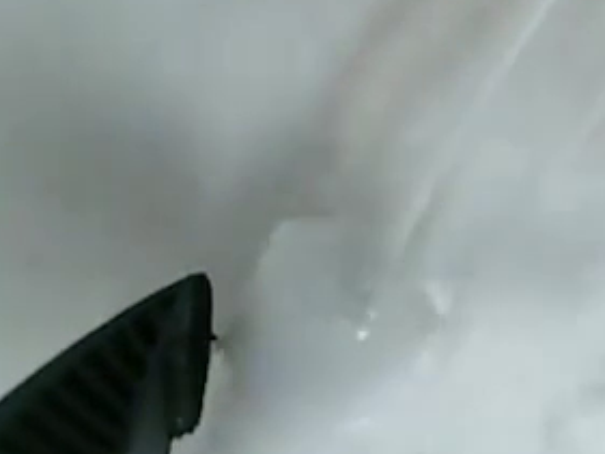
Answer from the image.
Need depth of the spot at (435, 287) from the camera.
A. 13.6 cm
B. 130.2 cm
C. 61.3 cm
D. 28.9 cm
A

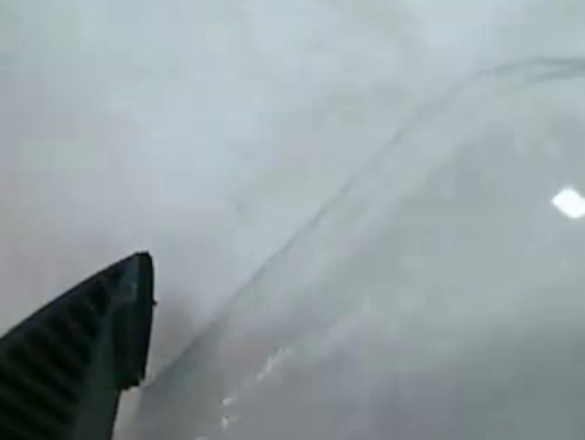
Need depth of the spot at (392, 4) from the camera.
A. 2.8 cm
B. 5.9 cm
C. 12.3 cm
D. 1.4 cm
C

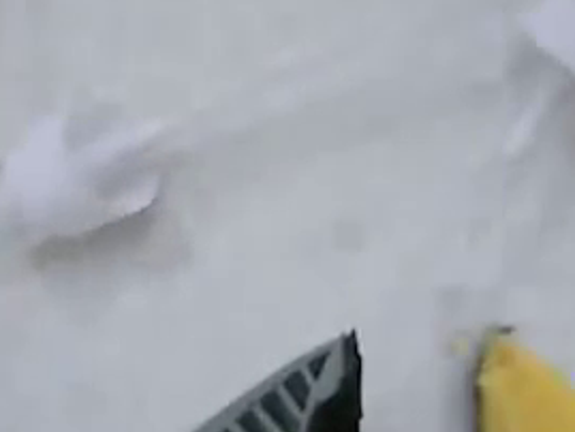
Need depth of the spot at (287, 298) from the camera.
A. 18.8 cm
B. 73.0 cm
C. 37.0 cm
A

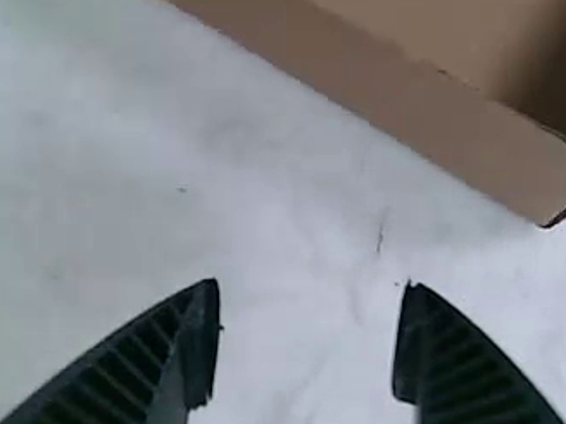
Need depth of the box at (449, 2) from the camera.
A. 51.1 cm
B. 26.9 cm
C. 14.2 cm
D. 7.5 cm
B

